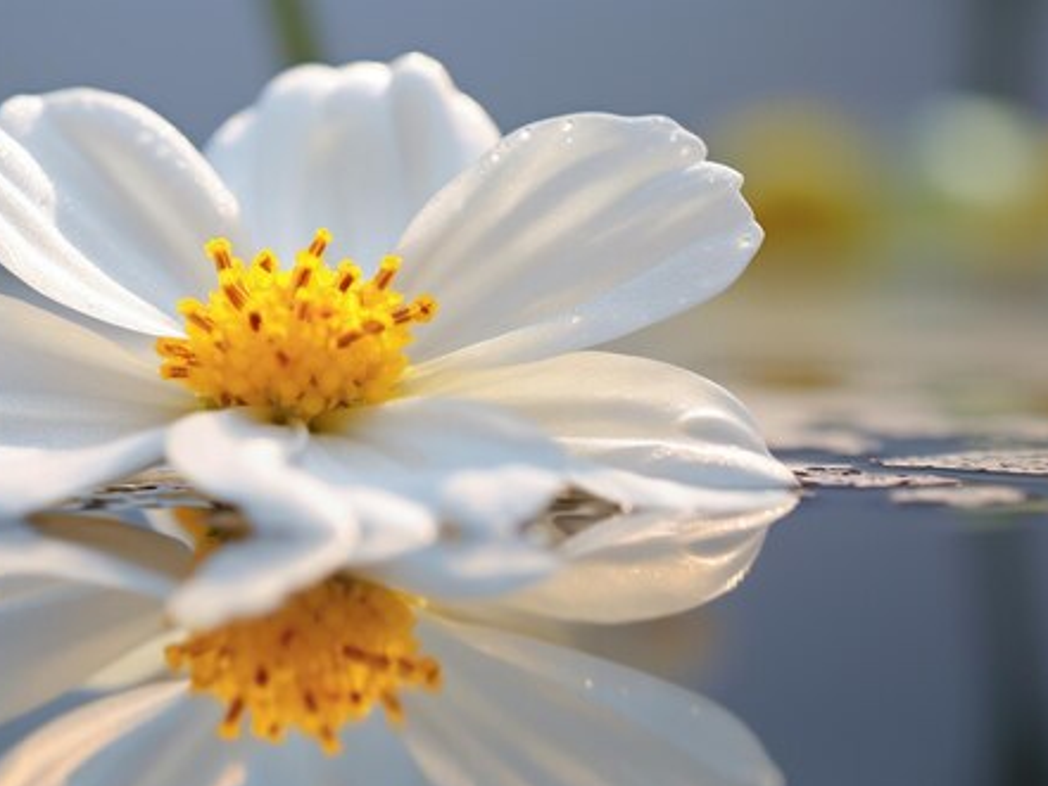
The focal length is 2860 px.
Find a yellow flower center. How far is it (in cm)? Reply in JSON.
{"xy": [295, 333], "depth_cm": 17.8}
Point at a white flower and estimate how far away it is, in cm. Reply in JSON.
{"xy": [283, 333], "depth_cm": 17.8}
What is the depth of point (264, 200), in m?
0.212
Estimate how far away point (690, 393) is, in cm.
18.3
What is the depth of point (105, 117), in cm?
20.1
